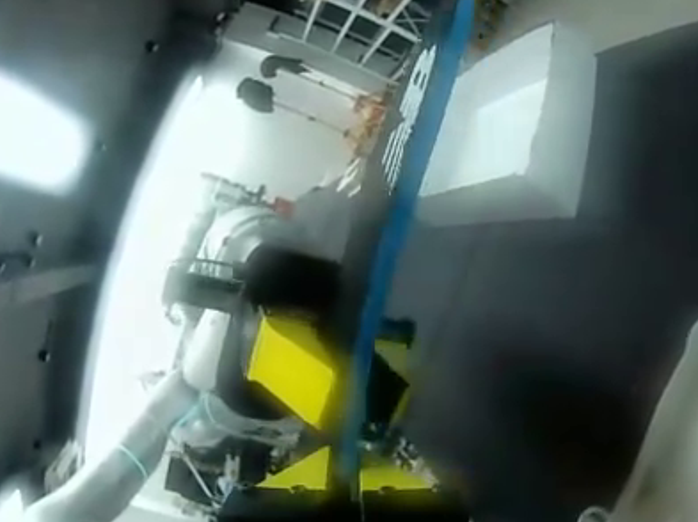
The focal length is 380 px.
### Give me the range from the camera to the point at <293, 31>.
approx. 453 centimetres

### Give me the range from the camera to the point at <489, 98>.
approx. 52 centimetres

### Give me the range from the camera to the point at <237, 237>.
approx. 28 centimetres

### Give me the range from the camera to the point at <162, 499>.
approx. 391 centimetres

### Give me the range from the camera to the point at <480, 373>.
approx. 47 centimetres

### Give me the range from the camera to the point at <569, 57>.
approx. 41 centimetres

